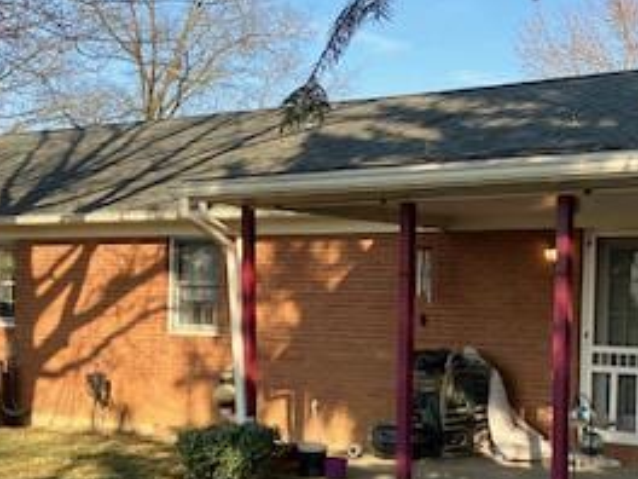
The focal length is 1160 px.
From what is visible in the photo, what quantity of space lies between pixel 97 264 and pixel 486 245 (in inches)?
227

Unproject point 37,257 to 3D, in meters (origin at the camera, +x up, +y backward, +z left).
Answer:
(-0.27, -16.11, 3.77)

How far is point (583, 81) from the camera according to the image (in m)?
12.0

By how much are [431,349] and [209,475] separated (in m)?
3.56

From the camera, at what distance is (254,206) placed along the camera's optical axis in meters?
10.2

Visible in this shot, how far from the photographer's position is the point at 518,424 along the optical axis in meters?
11.5

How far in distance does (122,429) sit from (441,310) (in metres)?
4.81

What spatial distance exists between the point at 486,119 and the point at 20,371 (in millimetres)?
8297

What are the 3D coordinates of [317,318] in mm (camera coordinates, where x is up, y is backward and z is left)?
(-901, -13287, 9)

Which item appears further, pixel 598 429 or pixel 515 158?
pixel 598 429

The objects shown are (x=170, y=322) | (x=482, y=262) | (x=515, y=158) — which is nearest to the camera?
(x=515, y=158)

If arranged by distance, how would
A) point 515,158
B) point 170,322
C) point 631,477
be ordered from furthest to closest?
1. point 170,322
2. point 631,477
3. point 515,158

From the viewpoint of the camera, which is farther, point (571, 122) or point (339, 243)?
point (339, 243)

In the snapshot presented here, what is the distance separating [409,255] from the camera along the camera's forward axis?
930 centimetres

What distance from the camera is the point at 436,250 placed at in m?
12.4

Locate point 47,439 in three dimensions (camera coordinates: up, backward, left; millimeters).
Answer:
(-2397, -14091, 3239)

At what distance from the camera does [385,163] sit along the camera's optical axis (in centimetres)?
885

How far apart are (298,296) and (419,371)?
233cm

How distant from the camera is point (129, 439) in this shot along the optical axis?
1416cm

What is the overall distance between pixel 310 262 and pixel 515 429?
3343mm

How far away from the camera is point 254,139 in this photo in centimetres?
1581

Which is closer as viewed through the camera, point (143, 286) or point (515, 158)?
point (515, 158)

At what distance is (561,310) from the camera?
800 centimetres
